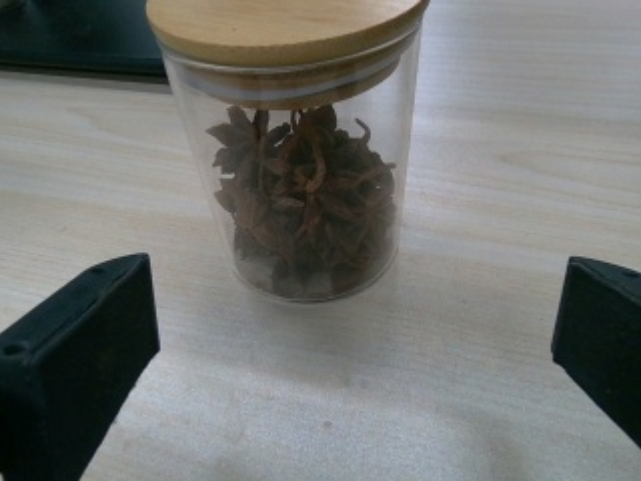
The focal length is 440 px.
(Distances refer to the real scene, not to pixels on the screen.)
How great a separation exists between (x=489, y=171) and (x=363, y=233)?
85 millimetres

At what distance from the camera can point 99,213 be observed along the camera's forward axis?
181mm

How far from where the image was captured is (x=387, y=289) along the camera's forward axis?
0.147 metres

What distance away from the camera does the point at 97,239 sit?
170 mm

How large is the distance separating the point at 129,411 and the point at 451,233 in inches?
4.81

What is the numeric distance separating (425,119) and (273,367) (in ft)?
0.474

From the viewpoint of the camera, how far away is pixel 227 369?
5.14 inches

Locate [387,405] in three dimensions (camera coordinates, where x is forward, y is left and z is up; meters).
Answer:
(0.121, -0.019, -0.046)

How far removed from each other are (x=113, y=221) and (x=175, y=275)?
4.4cm

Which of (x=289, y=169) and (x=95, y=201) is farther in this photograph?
(x=95, y=201)

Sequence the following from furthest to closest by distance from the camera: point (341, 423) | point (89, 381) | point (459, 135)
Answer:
point (459, 135) → point (341, 423) → point (89, 381)

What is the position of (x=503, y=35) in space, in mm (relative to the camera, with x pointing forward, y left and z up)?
(276, -116, 130)

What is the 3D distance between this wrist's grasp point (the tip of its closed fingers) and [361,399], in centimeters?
4.0

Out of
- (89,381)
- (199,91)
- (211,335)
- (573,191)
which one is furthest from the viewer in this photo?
(573,191)

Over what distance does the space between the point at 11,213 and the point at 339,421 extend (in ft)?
0.542

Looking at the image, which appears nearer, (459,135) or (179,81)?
(179,81)

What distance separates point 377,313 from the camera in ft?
0.463

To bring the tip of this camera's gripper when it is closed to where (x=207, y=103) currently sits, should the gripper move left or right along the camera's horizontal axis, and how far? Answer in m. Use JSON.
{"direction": "left", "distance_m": 0.032}

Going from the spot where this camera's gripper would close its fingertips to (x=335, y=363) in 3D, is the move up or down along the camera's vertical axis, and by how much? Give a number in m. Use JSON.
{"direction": "down", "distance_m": 0.030}

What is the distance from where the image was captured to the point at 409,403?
121 mm

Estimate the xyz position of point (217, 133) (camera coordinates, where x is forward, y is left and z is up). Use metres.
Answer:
(0.103, 0.025, 0.025)

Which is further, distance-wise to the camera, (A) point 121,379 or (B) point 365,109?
(B) point 365,109

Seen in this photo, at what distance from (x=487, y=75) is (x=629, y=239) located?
12.6 cm

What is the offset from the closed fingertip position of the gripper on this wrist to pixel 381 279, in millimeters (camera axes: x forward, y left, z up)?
(38, -14, -7)

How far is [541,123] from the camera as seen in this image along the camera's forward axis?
20.7 centimetres

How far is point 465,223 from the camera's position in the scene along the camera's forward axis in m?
0.166

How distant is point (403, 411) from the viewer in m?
0.120
